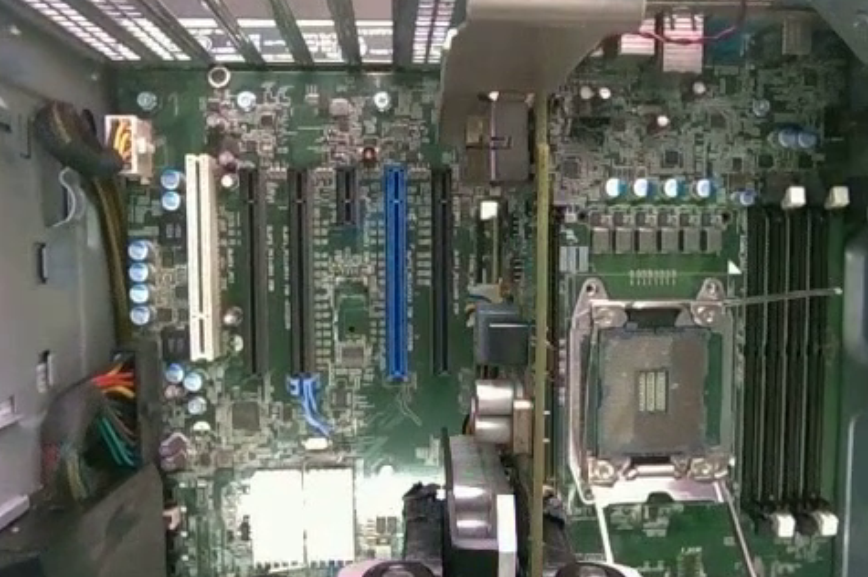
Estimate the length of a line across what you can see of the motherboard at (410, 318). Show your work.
Actual size ≈ 31.7 cm
Endpoints: (131, 315), (838, 323)
Apparent size = sqrt((838 - 131)^2 + (323 - 315)^2) = 707 px
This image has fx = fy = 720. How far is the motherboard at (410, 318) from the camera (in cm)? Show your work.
Depth = focal length * actual size / apparent size = 720 * 31.7 / 707 = 32.3 cm
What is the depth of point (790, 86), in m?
0.324
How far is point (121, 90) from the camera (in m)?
0.304
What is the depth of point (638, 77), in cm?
31.9
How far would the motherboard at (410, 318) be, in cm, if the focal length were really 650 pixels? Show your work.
Depth = focal length * actual size / apparent size = 650 * 31.7 / 707 = 29.1 cm
